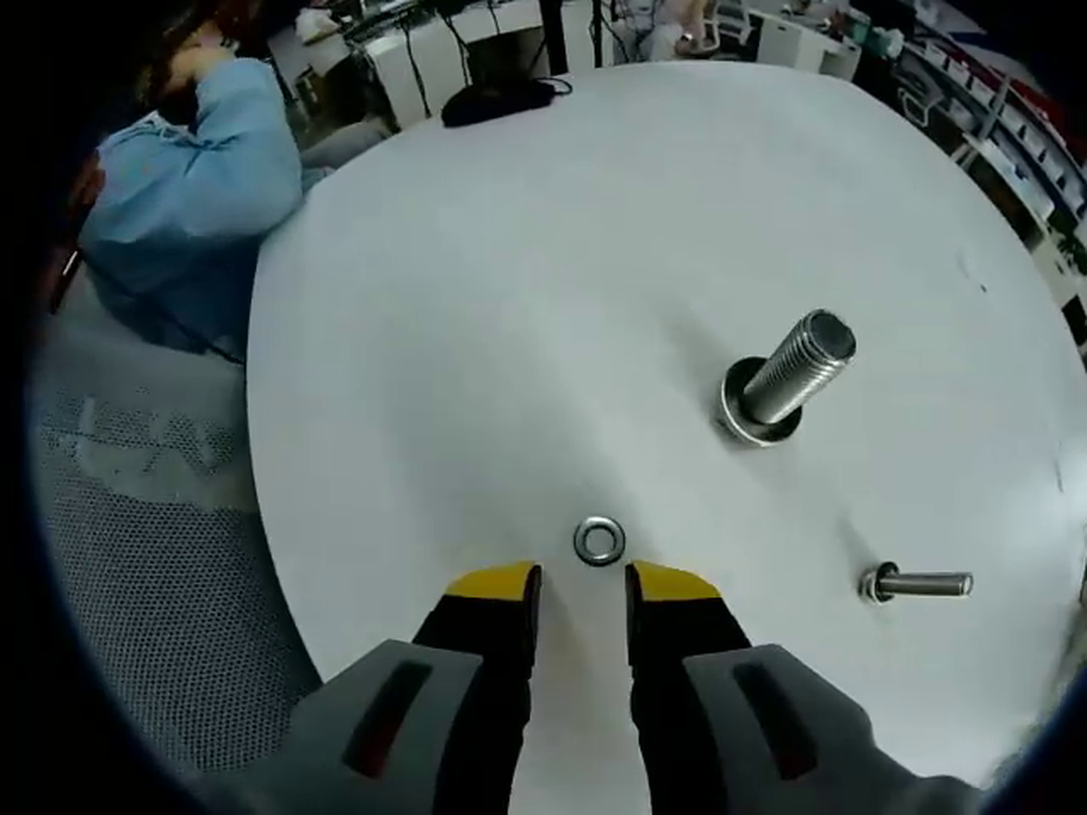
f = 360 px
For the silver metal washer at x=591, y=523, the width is 1.9 cm.
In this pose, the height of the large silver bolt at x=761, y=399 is 6.6 cm.
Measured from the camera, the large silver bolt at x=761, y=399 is 11.2 cm away.
